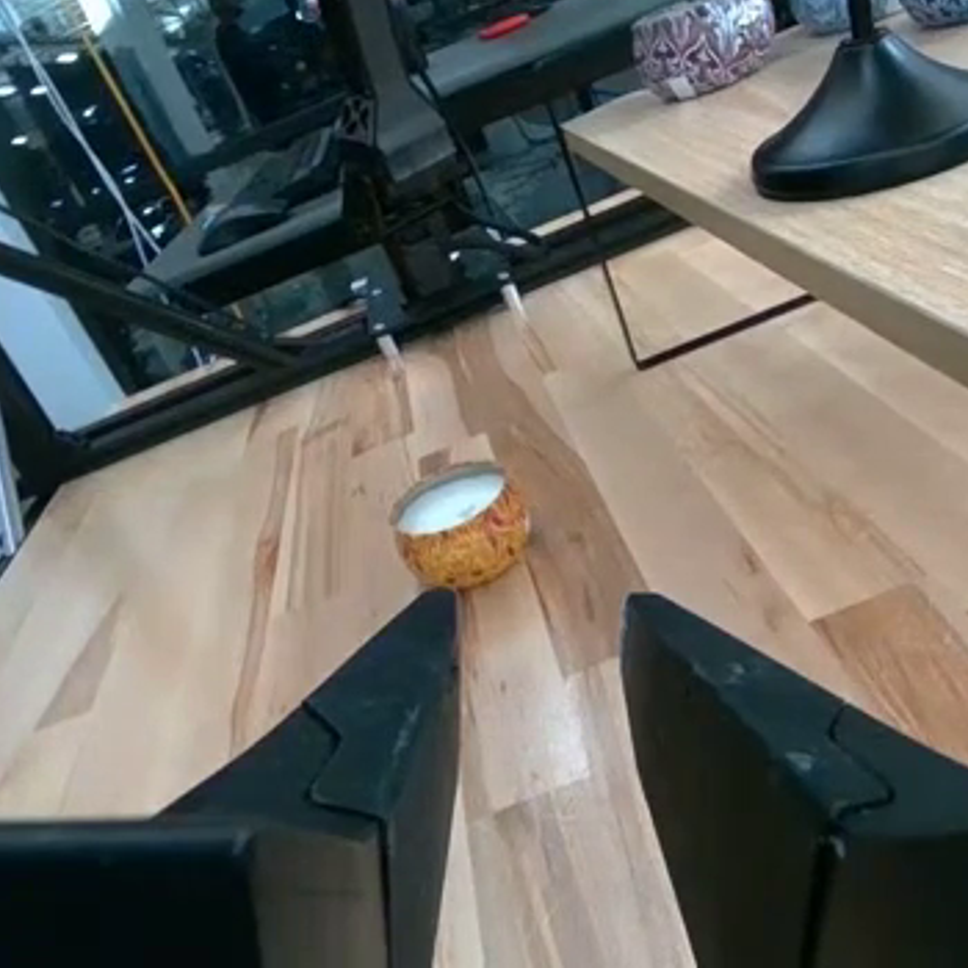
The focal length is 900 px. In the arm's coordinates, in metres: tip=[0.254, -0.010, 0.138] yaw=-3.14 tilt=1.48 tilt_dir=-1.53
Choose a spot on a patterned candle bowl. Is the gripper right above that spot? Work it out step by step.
Patterned candle bowl: at (463, 510)
Spot straight below the gripper: below the image
Offset right in the image ≈ -0.061 m
Offset up in the image ≈ 0.260 m
Image right, in the arm's axes = (cos(yaw), sin(yaw)) = (cos(-3.14), sin(-3.14)) = (-1.000, -0.002)
Image up, in the arm's axes = (-sin(yaw), cos(yaw)) = (0.002, -1.000)
Move = offset right · image right + offset up · image up = -0.061 · (-1.000, -0.002) + 0.260 · (0.002, -1.000) = (0.062, -0.260) m
Goal = tip + move = (0.254, -0.010) + (0.062, -0.260) = (0.316, -0.270) m
Distance to move = √(0.062² + (-0.260)²) = 0.267 m
Lined up (within 0.02 m)? 0.267 ≥ 0.02, so no
